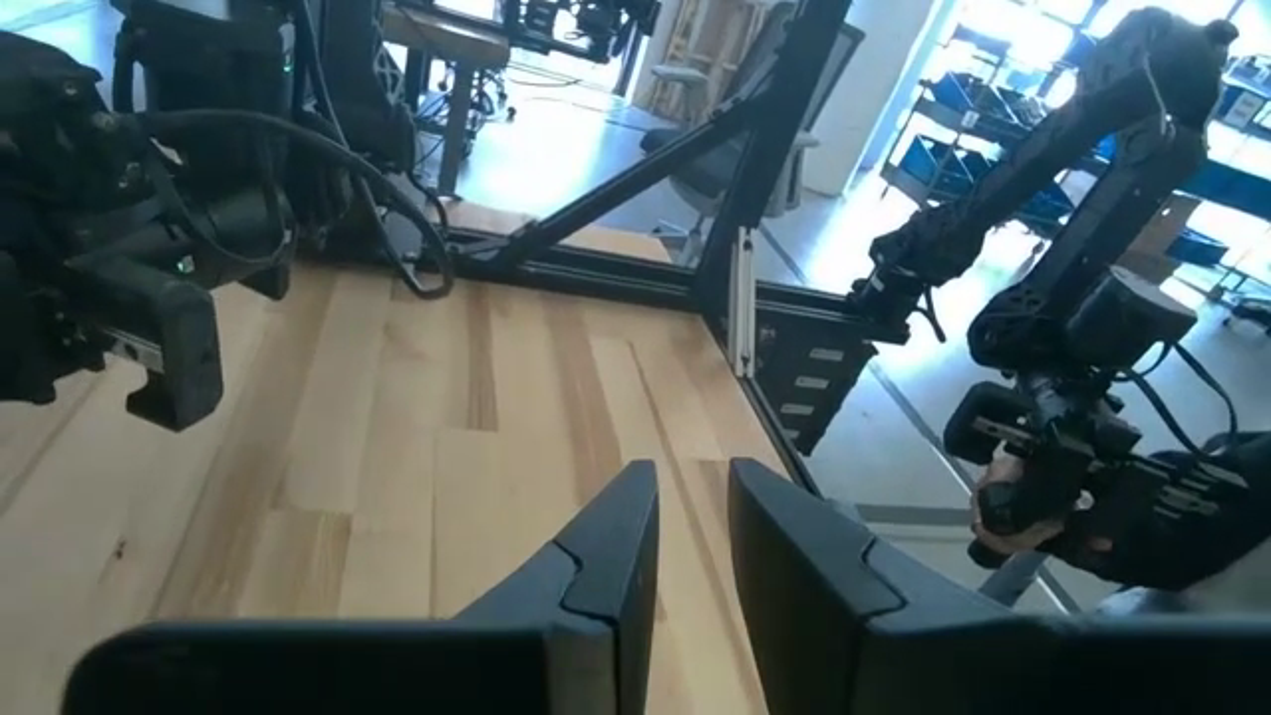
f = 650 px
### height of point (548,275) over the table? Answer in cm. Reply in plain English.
It's 1.5 cm up.

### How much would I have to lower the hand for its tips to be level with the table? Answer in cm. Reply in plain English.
I'd estimate 24.0 cm.

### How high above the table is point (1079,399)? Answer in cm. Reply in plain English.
It's 13.2 cm up.

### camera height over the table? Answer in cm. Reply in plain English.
The camera is at 31.1 cm.

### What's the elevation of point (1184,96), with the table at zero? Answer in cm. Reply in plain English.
It's 33.2 cm up.

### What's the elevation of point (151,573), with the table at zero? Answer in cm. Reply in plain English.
It's 0.0 cm up.

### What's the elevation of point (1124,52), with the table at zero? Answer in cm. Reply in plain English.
It's 34.8 cm up.

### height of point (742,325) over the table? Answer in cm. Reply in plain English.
It's 3.0 cm up.

